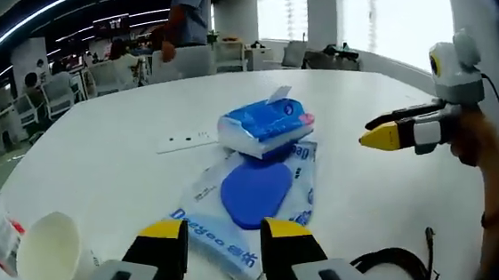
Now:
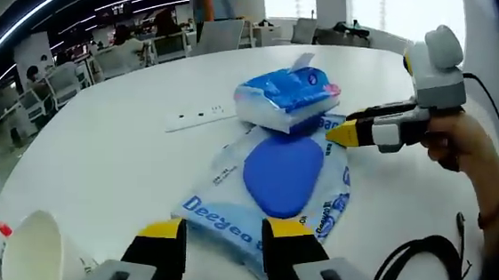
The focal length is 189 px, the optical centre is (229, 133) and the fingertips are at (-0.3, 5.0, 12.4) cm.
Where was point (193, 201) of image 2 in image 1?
[178, 212]
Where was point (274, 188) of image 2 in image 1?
[246, 205]
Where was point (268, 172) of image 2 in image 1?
[241, 191]
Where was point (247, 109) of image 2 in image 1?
[227, 137]
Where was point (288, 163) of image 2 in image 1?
[260, 184]
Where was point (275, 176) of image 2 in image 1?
[247, 195]
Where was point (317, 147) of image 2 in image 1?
[288, 171]
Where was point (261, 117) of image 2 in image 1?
[239, 145]
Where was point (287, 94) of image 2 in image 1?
[262, 125]
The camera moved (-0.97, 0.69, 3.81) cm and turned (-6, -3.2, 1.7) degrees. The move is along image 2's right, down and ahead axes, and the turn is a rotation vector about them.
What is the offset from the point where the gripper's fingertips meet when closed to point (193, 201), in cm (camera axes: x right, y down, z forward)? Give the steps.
Same point in image 1: (178, 212)
Lens distortion: too large to triangulate
Depth ≈ 14.2 cm
Right of the camera ≈ -2.9 cm
Down from the camera ≈ 5.4 cm
From the fingertips = (right, down, depth) − fingertips = (-2.9, 5.4, 14.2) − (-0.3, 5.0, 12.4) = (-2.6, 0.4, 1.8) cm
Between the fingers? no
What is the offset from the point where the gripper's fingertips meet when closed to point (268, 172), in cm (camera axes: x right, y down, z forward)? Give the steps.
Same point in image 1: (241, 191)
Lens distortion: small
Corrected for the turn = (241, 191) rotated by (6, 3.2, -1.7) degrees = (253, 170)
Shift in x = 253 − 268 = -15 px
Pixels from centre = 253 − 229 = 24 px
Depth = (focal length × move right − pixels from centre × move ahead) ÷ shift = (189 × (-0.97) − 24 × 3.81) ÷ (-15) = (-183.33 − 91.44) ÷ (-15) = -274.77 ÷ (-15) = 18.3 cm
Right of the camera ≈ 3.9 cm
Down from the camera ≈ 3.9 cm
From the fingertips = (right, down, depth) − fingertips = (3.9, 3.9, 18.3) − (-0.3, 5.0, 12.4) = (4.2, -1.1, 5.9) cm
Between the fingers? no
